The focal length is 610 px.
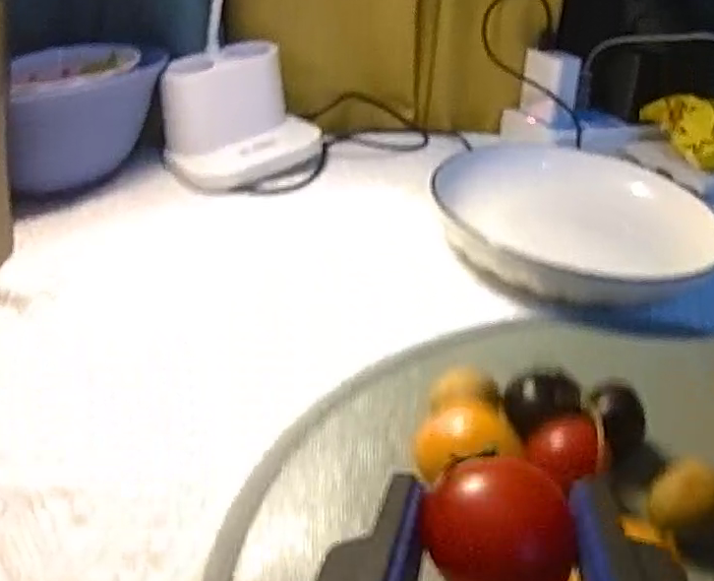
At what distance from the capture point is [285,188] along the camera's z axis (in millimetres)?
395

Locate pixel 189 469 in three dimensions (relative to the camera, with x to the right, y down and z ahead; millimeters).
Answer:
(-61, 60, 200)

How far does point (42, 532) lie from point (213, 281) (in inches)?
6.15

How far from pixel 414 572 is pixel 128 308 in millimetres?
225

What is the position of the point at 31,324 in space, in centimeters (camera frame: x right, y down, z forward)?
(-16.2, 1.2, 26.6)

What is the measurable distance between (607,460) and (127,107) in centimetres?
35.3

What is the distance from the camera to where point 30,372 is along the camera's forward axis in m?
0.238

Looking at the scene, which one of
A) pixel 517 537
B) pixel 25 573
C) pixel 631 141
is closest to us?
pixel 517 537

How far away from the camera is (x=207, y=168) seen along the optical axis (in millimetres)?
394

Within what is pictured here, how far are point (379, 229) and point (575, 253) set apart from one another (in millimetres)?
114

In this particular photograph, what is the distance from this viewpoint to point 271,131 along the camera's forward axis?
0.440 m

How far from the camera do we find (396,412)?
0.734 ft

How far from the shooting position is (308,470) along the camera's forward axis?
200mm

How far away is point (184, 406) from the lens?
0.743 feet

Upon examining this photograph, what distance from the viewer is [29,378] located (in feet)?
0.772

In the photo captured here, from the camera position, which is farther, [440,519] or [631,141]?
[631,141]

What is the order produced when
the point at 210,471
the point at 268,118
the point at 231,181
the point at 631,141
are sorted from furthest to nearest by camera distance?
the point at 631,141, the point at 268,118, the point at 231,181, the point at 210,471

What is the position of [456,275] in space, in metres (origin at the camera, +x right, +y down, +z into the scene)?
(0.052, -0.008, 0.311)

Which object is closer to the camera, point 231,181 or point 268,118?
point 231,181

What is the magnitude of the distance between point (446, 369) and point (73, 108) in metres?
0.274

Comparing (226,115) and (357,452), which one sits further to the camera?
(226,115)

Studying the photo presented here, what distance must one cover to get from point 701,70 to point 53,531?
0.580 meters

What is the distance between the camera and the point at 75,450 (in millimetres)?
204
